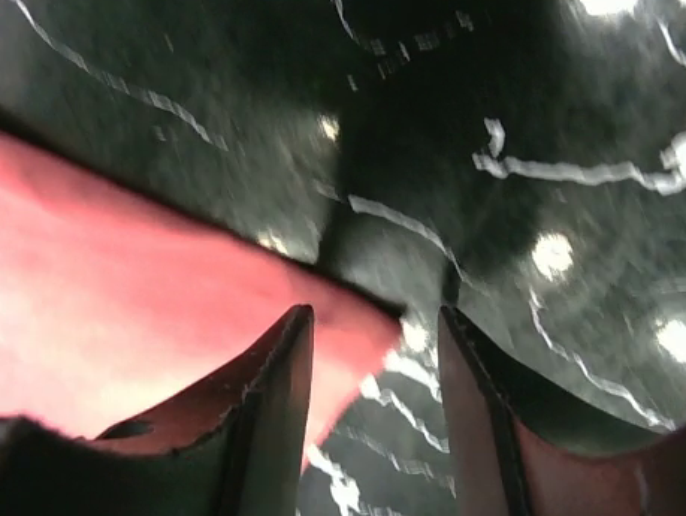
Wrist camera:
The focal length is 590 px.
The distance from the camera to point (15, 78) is 14.1 centimeters.
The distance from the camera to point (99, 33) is 13.0 centimeters.
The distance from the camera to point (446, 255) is 14.5 centimeters.
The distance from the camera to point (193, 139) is 14.0 centimeters.
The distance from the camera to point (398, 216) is 14.1 centimeters.
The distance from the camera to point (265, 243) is 15.4 centimeters.
